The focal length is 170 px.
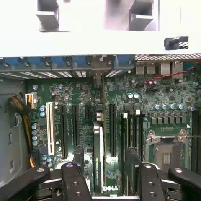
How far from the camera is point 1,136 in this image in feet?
0.627

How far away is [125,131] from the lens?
0.848 feet

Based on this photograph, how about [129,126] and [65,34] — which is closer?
[65,34]

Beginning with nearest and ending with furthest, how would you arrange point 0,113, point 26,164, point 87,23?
point 0,113 < point 26,164 < point 87,23

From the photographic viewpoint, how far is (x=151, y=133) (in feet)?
0.937

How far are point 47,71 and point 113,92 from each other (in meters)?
0.132

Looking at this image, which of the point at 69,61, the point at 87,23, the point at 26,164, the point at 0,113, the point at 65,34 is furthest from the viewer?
the point at 87,23

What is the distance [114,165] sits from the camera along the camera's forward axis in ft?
0.931

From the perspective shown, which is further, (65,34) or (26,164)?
(26,164)

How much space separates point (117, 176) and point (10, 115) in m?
0.201

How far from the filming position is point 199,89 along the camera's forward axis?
0.946 feet

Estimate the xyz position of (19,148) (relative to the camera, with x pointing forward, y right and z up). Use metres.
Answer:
(0.238, -0.121, -0.072)

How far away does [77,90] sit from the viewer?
27.3cm

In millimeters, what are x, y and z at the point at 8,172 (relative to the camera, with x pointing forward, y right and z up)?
(203, -118, -92)

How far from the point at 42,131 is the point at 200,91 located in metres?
0.278

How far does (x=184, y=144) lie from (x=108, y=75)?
0.594 feet

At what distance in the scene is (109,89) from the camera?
0.277 m

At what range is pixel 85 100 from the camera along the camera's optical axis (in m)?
0.274

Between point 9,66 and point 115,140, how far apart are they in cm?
19.3

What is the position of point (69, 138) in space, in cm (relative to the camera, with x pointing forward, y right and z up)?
(27.5, -5.3, -6.4)

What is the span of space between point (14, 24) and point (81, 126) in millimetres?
207

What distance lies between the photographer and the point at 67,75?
0.762 ft
